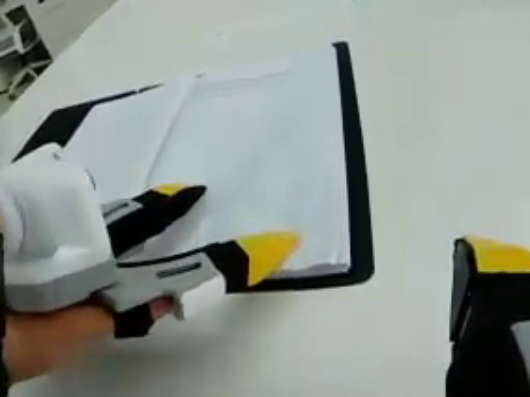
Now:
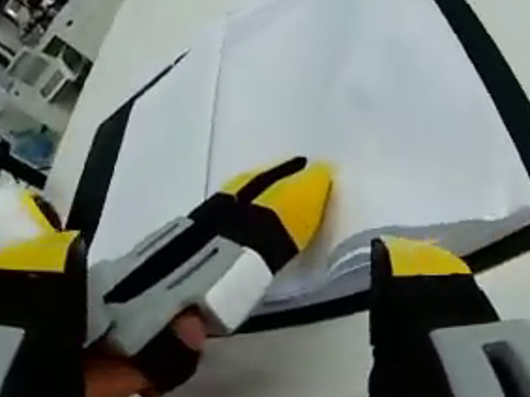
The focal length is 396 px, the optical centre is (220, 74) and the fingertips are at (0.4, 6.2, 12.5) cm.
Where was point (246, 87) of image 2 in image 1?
[192, 135]
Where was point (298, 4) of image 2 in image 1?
[252, 92]
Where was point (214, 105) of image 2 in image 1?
[165, 139]
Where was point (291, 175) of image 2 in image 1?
[200, 196]
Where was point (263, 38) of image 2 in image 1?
[216, 105]
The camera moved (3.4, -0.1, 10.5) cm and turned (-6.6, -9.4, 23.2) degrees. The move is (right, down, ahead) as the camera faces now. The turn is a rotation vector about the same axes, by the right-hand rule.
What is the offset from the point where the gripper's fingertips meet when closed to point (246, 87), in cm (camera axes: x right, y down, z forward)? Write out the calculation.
Same point in image 1: (192, 135)
Lens distortion: small
With the camera's turn undone = (192, 135) rotated by (6.6, 9.4, -23.2) degrees = (272, 83)
Shift in x = 272 − 246 = 26 px
Pixels from centre = 272 − 220 = 52 px
Depth = (focal length × move right − pixels from centre × move ahead) / shift = (396 × 3.4 − 52 × 10.5) / 26 = (1346.4 − 546) / 26 = 800.4 / 26 = 30.8 cm
Right of the camera = (x − centre x) × depth / focal length = (246 − 220) × 30.8 / 396 = 2.0 cm
Down from the camera = (y − centre y) × depth / focal length = (87 − 74) × 30.8 / 396 = 1.0 cm
From the fingertips = (right, down, depth) − fingertips = (2.0, 1.0, 30.8) − (0.4, 6.2, 12.5) = (1.6, -5.2, 18.3) cm
Between the fingers? no
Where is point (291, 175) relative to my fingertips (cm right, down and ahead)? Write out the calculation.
Same point in image 1: (200, 196)
Lens distortion: too large to triangulate
Depth ≈ 20.1 cm
Right of the camera ≈ 3.7 cm
Down from the camera ≈ 5.3 cm
From the fingertips = (right, down, depth) − fingertips = (3.7, 5.3, 20.1) − (0.4, 6.2, 12.5) = (3.3, -0.9, 7.6) cm
Between the fingers? no
